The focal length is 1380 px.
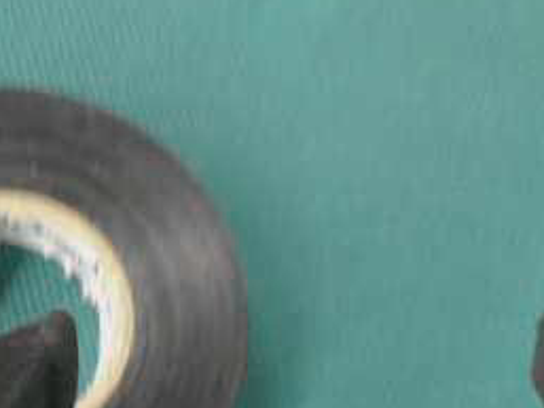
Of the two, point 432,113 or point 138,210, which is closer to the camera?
point 138,210

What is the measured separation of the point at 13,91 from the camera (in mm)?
203

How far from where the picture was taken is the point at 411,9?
0.795ft

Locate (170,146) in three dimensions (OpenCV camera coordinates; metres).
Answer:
(-0.017, -0.009, 0.225)

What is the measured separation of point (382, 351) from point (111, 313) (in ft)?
0.159

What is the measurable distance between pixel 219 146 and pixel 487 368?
57 millimetres

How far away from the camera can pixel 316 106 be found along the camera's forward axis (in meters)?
0.233

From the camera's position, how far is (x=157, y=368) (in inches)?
7.76

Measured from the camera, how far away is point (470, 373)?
227 mm

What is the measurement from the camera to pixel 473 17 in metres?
0.245

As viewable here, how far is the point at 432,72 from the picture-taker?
240 mm

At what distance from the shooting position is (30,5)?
22.6cm

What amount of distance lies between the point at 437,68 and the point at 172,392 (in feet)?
0.258

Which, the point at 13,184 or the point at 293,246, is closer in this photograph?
the point at 13,184

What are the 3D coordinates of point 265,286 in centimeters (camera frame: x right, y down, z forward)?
(-0.1, 1.3, 22.3)

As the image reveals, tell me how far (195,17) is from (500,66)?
5.3cm

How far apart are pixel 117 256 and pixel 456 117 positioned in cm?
6.9

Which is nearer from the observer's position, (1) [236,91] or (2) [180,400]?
(2) [180,400]

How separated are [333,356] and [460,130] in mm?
46

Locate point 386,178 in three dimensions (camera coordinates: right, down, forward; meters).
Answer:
(0.019, -0.004, 0.233)

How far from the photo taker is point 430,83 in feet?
0.786
